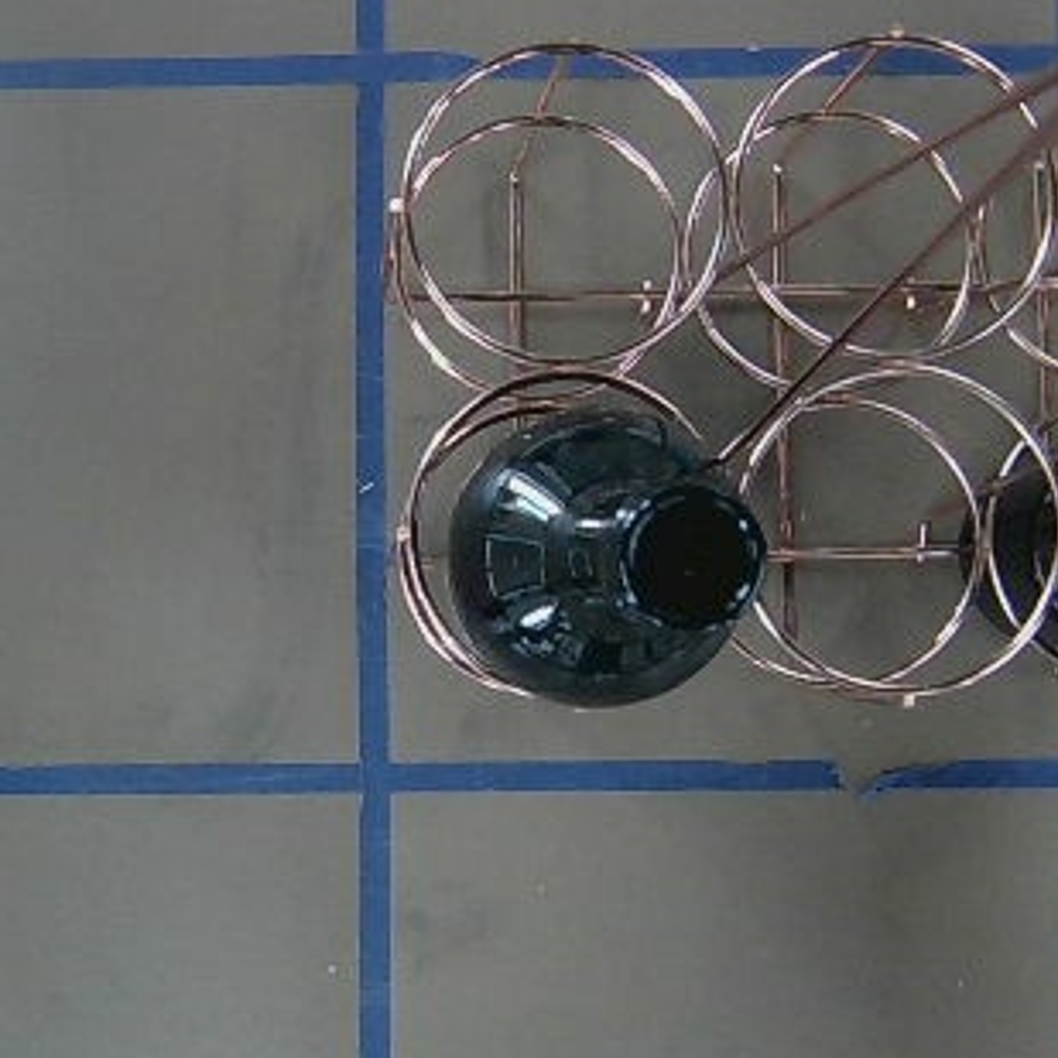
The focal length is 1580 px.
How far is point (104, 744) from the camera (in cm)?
53.0
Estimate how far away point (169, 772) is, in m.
0.529
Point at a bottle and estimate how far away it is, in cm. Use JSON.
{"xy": [607, 552], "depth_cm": 28.4}
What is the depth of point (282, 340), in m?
0.533
